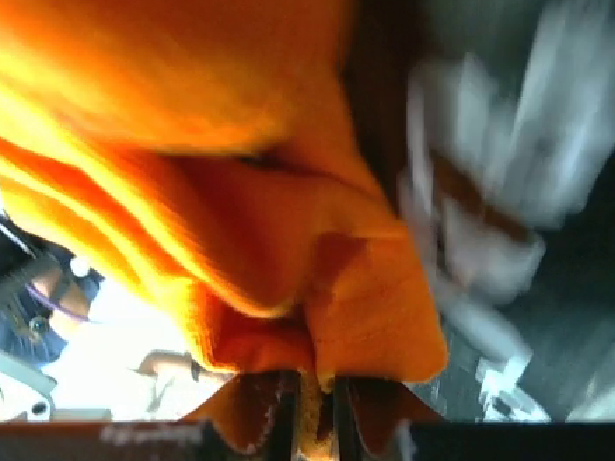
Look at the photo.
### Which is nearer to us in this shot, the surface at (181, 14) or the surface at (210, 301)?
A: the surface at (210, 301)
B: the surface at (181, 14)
B

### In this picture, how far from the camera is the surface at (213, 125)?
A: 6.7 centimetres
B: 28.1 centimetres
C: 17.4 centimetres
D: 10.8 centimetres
A

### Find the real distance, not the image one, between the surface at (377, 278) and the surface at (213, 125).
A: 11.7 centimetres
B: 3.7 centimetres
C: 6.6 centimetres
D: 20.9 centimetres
B

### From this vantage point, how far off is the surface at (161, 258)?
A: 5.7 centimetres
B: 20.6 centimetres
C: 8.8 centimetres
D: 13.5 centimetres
C

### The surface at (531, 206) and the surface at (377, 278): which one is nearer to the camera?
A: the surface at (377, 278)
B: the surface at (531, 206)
B

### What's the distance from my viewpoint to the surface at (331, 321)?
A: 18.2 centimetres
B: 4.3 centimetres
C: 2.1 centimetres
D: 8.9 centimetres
D

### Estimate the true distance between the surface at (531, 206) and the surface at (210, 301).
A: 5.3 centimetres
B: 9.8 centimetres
A

